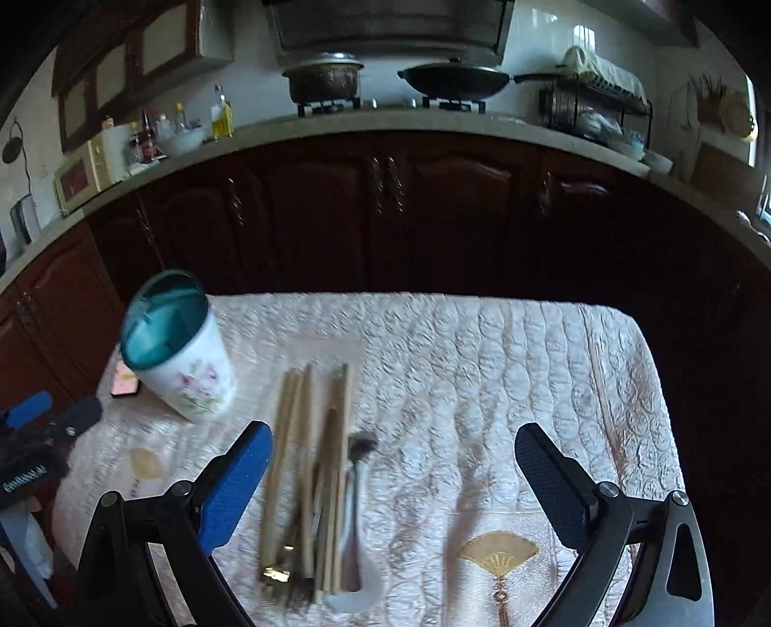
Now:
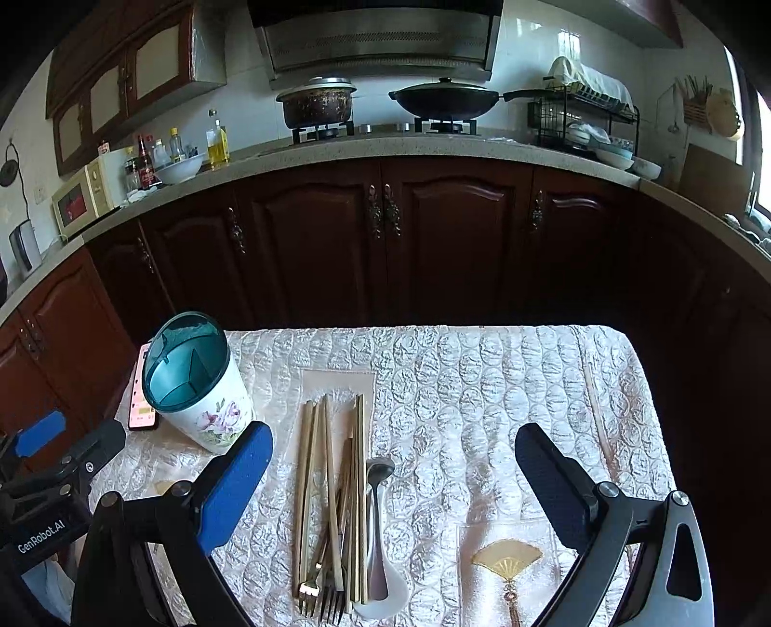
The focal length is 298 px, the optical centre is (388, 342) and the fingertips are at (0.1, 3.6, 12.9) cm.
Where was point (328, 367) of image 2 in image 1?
[315, 333]
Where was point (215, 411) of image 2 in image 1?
[189, 372]
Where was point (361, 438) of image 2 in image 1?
[345, 410]
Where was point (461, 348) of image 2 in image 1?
[458, 319]
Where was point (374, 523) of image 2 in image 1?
[352, 503]
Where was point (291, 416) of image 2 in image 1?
[273, 385]
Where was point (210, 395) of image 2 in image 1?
[186, 354]
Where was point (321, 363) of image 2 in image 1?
[308, 328]
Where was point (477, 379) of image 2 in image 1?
[475, 352]
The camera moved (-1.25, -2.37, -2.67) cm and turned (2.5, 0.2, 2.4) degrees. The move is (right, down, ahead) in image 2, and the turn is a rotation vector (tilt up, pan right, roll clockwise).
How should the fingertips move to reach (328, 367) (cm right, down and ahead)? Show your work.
Match in image 1: (315, 333)
Lens distortion: small
Without the rotation = (315, 333) rotated by (-2.5, -0.2, -2.4) degrees = (314, 349)
Shift in y = 349 - 367 = -18 px
Pixels from centre = 349 - 342 = 7 px
Depth = (focal length * move down - pixels from centre * move ahead) / shift = (298 * (-2.37) - 7 * (-2.67)) / (-18) = (-706.26 - (-18.69)) / (-18) = -687.57 / (-18) = 38.2 cm
Right of the camera = (x - centre x) * depth / focal length = (328 - 388) * 38.2 / 298 = -7.7 cm
Down from the camera = (y - centre y) * depth / focal length = (367 - 342) * 38.2 / 298 = 3.2 cm
Offset = (right, down, depth) - fingertips = (-7.7, 3.2, 38.2) - (0.1, 3.6, 12.9) = (-7.8, -0.4, 25.3) cm
Between the fingers? no
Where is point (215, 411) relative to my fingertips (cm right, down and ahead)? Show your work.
Match in image 1: (189, 372)
Lens distortion: too large to triangulate
Depth ~ 26.5 cm
Right of the camera ~ -17.9 cm
Down from the camera ~ 7.1 cm
Offset = (right, down, depth) - fingertips = (-17.9, 7.1, 26.5) - (0.1, 3.6, 12.9) = (-18.0, 3.5, 13.6) cm
Between the fingers? no
